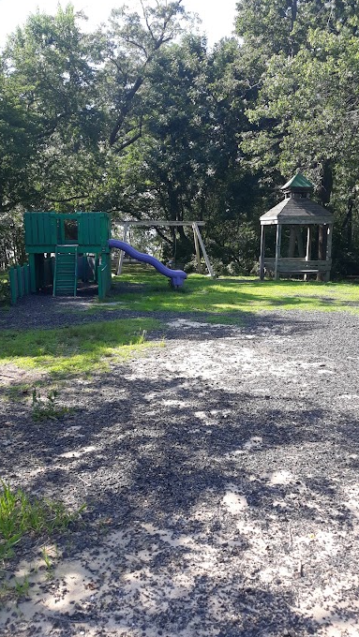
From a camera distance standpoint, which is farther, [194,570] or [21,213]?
[21,213]

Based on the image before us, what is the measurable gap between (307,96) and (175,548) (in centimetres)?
1558

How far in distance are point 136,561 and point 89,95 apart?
71.7 ft

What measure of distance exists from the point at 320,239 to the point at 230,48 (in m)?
9.72

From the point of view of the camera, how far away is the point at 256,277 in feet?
69.9

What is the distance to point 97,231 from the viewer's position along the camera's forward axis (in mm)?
14463

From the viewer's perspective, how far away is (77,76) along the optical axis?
68.8 ft

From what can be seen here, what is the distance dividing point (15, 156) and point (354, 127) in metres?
9.80

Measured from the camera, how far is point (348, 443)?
402 centimetres

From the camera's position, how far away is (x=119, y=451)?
390cm

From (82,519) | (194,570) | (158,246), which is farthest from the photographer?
(158,246)

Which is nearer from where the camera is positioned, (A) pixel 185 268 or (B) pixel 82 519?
(B) pixel 82 519

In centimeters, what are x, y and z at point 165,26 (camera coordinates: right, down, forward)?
(-69, -1428, 2580)

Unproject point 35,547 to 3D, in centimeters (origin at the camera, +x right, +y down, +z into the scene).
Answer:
(-75, 119, 273)

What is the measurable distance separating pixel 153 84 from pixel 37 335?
753 inches

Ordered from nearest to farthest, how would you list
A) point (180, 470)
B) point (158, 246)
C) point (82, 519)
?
point (82, 519) → point (180, 470) → point (158, 246)

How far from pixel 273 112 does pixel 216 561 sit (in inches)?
689

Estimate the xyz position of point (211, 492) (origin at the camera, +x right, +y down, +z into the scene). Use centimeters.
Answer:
(20, 108, 328)

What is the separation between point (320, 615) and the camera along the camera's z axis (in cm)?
220

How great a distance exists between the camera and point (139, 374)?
611 cm

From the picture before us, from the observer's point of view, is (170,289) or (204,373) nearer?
(204,373)

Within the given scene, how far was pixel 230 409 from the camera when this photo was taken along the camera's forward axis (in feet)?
15.9

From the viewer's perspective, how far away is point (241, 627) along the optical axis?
84.5 inches
